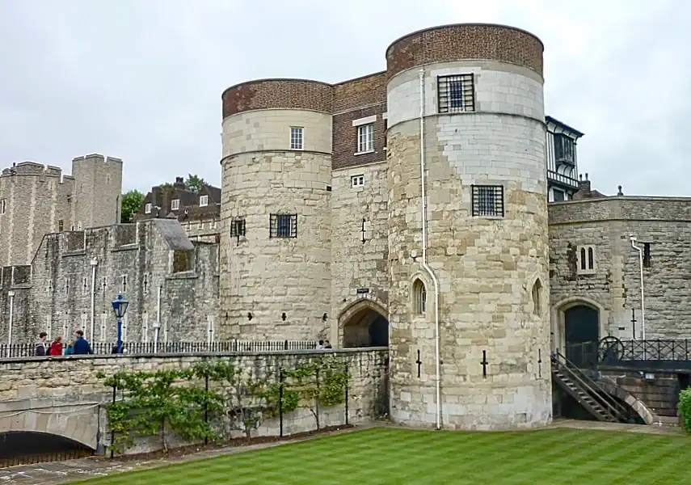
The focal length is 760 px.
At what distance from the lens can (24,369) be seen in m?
14.5

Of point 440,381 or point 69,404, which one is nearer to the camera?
point 69,404

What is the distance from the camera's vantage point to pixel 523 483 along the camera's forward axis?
1273cm

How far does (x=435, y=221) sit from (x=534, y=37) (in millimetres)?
6146

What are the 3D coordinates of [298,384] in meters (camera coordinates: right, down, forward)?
(-1.20, 3.64, 19.41)

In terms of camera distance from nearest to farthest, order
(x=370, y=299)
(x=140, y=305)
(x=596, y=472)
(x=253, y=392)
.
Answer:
(x=596, y=472) < (x=253, y=392) < (x=370, y=299) < (x=140, y=305)

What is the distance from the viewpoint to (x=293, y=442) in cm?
1778

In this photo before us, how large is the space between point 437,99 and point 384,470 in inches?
414

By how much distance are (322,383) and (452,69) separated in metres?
9.08

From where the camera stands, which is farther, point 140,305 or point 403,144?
point 140,305

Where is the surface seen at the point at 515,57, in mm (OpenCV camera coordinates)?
(4633, -5042, 20641)

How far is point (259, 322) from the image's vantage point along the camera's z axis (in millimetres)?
25109

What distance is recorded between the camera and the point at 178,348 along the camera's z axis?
2388 cm

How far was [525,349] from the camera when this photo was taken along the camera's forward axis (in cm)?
1969

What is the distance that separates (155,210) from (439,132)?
48231 mm

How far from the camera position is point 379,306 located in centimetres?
2448

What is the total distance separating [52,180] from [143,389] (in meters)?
42.2

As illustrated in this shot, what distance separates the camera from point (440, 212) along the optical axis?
1998 centimetres

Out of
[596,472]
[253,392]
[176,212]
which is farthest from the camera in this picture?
[176,212]

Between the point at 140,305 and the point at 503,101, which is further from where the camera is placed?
the point at 140,305

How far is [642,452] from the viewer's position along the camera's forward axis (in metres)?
15.3

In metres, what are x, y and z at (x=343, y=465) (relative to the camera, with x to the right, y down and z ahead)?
(-0.03, 4.30, 14.61)

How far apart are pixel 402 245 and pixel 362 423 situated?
5.02 m
